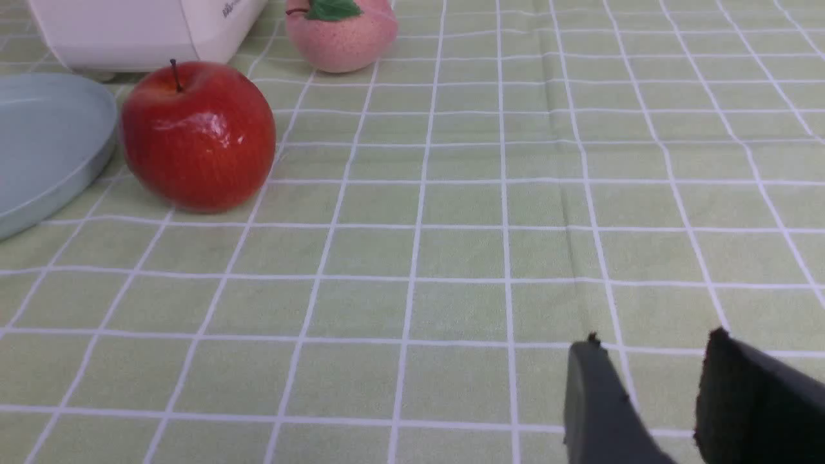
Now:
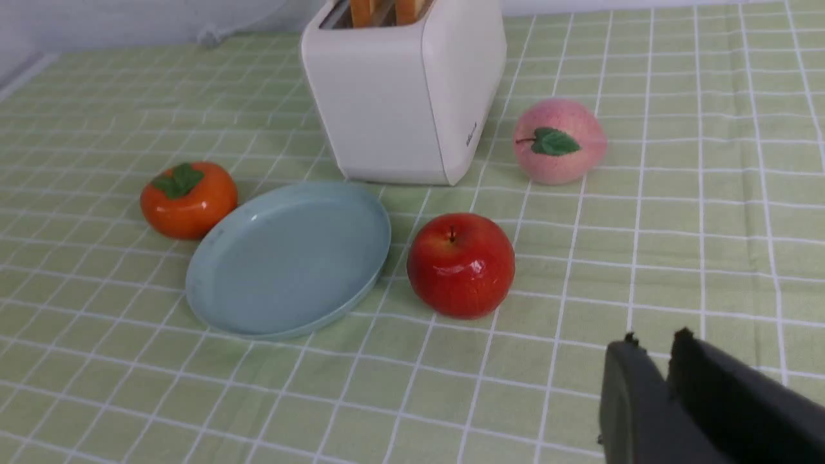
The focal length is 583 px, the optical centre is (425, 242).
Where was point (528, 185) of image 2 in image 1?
[310, 77]
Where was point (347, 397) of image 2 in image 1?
[20, 322]
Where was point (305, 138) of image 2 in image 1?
[26, 45]
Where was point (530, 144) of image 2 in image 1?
[303, 16]
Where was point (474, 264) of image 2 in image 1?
[208, 113]
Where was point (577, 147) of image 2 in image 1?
[358, 10]
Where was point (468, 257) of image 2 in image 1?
[198, 105]
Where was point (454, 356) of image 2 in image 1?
[192, 255]
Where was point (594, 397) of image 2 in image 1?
[381, 279]
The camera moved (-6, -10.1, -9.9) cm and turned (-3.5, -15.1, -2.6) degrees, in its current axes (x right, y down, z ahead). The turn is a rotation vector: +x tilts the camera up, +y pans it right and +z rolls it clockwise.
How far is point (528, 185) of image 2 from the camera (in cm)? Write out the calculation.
Same point in image 1: (310, 77)
Lens distortion: small
Without the rotation = (310, 77) rotated by (3.5, 15.1, 2.6) degrees = (473, 39)
Disparity in y = 39 - 185 = -146 px
Pixels from centre = 39 - 242 = -203 px
Depth = (focal length · move down - pixels from centre · move ahead) / disparity = (583 · (-10.1) - (-203) · (-9.9)) / (-146) = (-5888.3 - 2009.7) / (-146) = -7898 / (-146) = 54.1 cm
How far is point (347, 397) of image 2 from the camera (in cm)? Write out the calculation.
Same point in image 1: (20, 322)
Lens distortion: small
Without the rotation = (20, 322) rotated by (3.5, 15.1, 2.6) degrees = (216, 265)
Disparity in y = 265 - 397 = -132 px
Pixels from centre = 265 - 242 = 23 px
Depth = (focal length · move down - pixels from centre · move ahead) / disparity = (583 · (-10.1) - 23 · (-9.9)) / (-132) = (-5888.3 - (-227.7)) / (-132) = -5660.6 / (-132) = 42.9 cm
